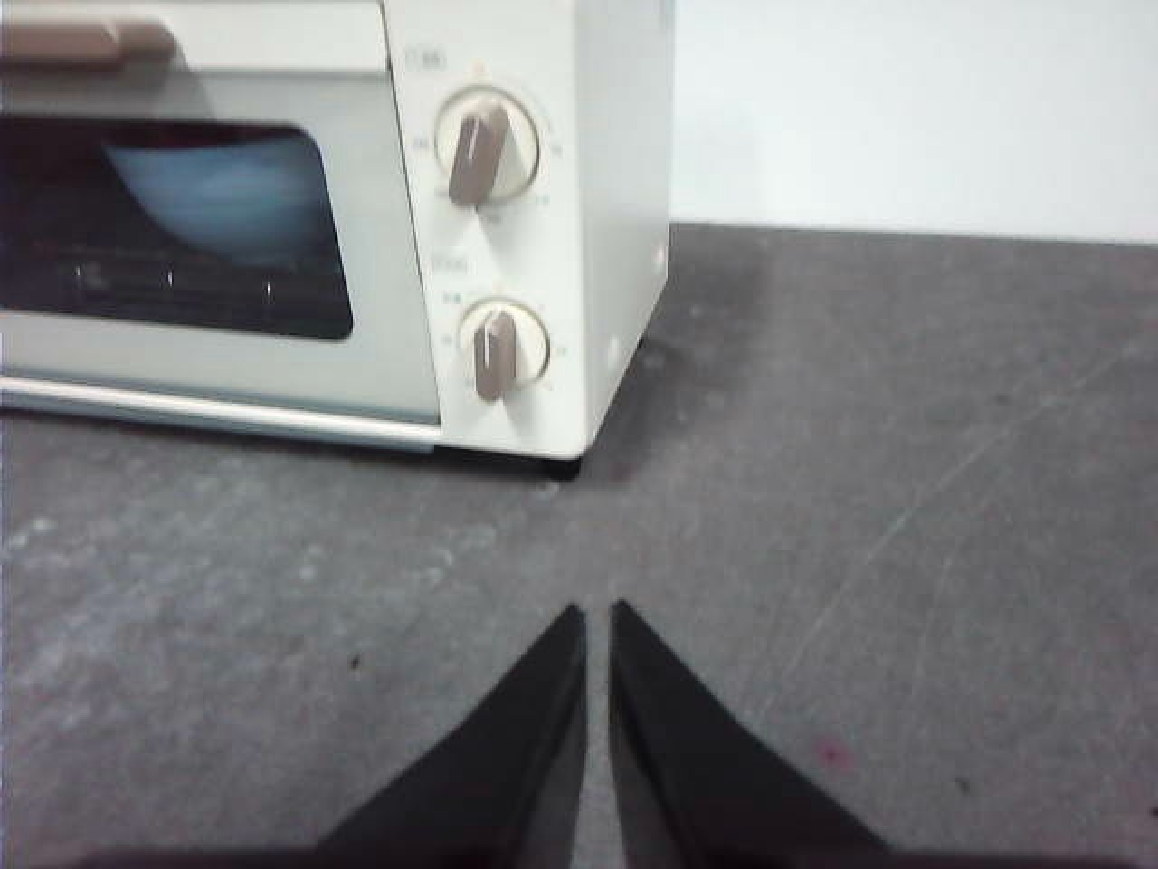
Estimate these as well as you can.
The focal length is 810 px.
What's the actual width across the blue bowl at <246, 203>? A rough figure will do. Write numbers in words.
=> Forty-four millimetres
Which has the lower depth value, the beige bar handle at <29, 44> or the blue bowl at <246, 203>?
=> The beige bar handle
